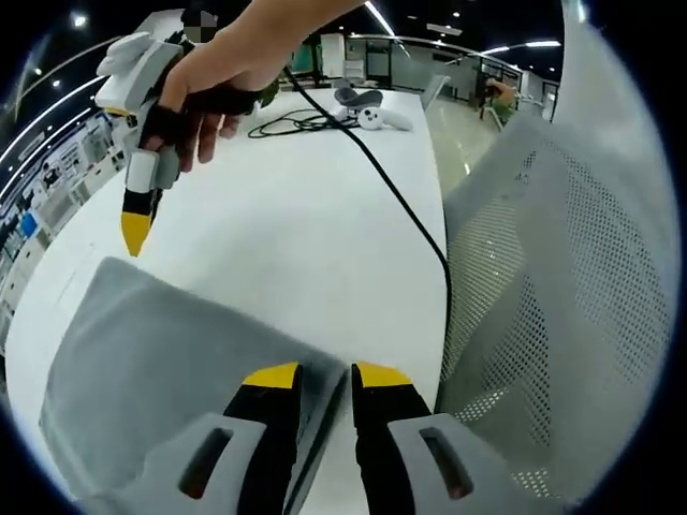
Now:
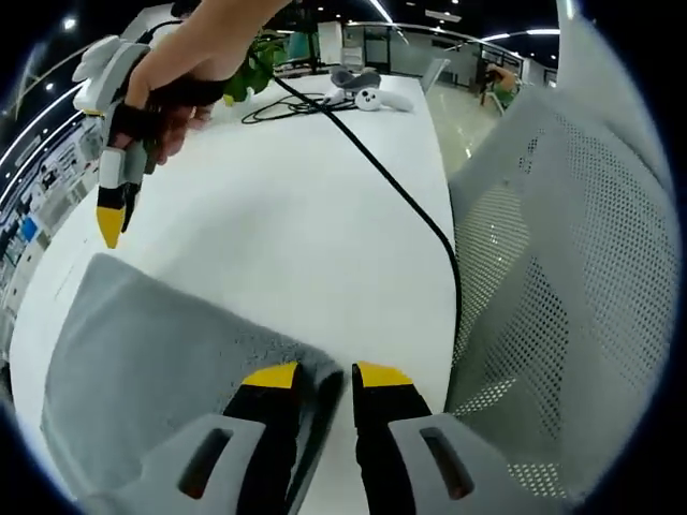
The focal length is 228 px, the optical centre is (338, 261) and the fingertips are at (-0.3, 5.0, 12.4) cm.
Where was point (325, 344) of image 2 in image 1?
[326, 345]
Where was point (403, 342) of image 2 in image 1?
[403, 347]
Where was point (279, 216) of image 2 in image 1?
[290, 231]
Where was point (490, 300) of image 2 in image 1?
[484, 313]
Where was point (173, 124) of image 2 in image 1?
[201, 132]
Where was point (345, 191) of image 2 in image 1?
[350, 209]
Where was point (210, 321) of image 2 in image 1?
[221, 324]
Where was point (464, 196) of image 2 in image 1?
[459, 216]
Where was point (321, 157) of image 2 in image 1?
[327, 175]
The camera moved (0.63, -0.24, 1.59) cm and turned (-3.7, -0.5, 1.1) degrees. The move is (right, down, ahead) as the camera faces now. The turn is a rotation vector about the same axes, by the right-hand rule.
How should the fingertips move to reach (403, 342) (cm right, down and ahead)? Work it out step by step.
Same point in image 1: (403, 347)
Lens distortion: small
With the camera's turn undone = (403, 347) rotated by (3.7, 0.5, -1.1) degrees = (405, 330)
Shift in y = 330 - 342 = -12 px
Pixels from centre = 330 - 261 = 69 px
Depth = (focal length * move down - pixels from centre * move ahead) / shift = (228 * (-0.24) - 69 * 1.59) / (-12) = (-54.72 - 109.71) / (-12) = -164.43 / (-12) = 13.7 cm
Right of the camera ~ 4.3 cm
Down from the camera ~ 5.3 cm
From the fingertips = (right, down, depth) - fingertips = (4.3, 5.3, 13.7) - (-0.3, 5.0, 12.4) = (4.6, 0.3, 1.3) cm
Between the fingers? maybe
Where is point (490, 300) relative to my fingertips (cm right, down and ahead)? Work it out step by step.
Same point in image 1: (484, 313)
Lens distortion: too large to triangulate
Depth ~ 13.0 cm
Right of the camera ~ 10.5 cm
Down from the camera ~ 2.7 cm
From the fingertips = (right, down, depth) - fingertips = (10.5, 2.7, 13.0) - (-0.3, 5.0, 12.4) = (10.8, -2.3, 0.6) cm
Between the fingers? no
